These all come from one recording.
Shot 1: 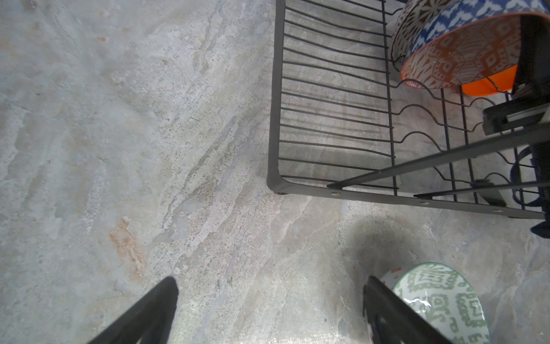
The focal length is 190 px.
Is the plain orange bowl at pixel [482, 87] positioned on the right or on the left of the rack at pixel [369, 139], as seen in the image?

Right.

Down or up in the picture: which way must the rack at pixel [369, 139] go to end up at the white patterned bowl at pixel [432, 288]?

Down.

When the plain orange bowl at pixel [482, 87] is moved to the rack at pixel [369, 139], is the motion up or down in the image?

Down.

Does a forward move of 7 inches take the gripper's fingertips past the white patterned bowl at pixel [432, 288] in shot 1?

Yes.

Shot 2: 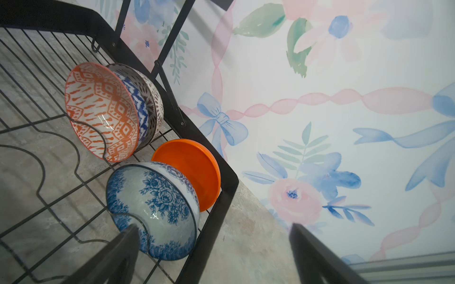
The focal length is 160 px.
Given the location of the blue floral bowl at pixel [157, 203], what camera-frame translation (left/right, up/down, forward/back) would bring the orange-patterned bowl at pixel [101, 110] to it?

Right: 3.8 inches / down: 4.9 inches / back: 1.0 inches.

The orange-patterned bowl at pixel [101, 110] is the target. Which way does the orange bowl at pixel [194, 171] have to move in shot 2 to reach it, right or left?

Left.

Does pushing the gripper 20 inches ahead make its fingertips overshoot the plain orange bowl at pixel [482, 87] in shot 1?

Yes.

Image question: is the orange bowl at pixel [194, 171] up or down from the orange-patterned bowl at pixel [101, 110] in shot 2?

Down.

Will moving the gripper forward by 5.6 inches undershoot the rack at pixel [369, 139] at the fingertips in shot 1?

Yes.

